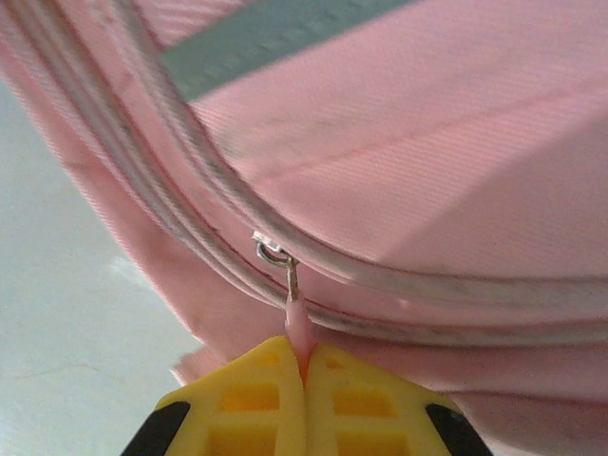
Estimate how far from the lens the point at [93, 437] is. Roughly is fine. It's about 17 cm away.
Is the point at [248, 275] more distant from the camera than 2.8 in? yep
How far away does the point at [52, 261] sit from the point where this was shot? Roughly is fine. Looks like 15 cm.
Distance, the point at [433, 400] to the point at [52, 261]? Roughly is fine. I'd say 16 cm.
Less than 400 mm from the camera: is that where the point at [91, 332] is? yep
